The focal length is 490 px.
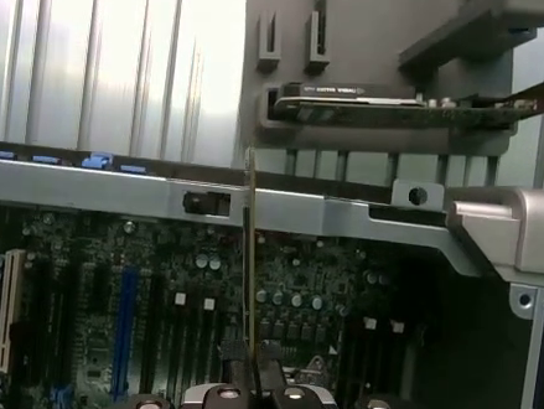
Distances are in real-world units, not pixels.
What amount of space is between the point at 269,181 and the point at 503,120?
16.1 centimetres

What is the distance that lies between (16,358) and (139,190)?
0.705 feet

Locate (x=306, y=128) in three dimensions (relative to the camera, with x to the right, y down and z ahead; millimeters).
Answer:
(25, -57, 372)

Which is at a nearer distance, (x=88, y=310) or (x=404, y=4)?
(x=88, y=310)

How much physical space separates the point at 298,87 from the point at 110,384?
0.808 ft

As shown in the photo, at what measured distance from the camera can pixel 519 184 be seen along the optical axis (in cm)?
40.6

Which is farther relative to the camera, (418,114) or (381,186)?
(381,186)

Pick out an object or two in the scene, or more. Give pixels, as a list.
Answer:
- ram (249,264)

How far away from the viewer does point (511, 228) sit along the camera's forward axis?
224 mm

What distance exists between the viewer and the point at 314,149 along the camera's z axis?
37.8 cm

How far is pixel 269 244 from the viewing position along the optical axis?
36.0 centimetres

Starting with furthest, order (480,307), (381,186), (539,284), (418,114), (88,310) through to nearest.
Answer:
(381,186), (88,310), (418,114), (480,307), (539,284)

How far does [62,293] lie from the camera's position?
0.341 m

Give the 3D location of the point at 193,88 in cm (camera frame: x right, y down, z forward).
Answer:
(-5.9, -8.7, 36.5)

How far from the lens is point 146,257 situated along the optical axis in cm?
34.9

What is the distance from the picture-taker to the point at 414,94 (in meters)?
0.306

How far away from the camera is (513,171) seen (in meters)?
0.404
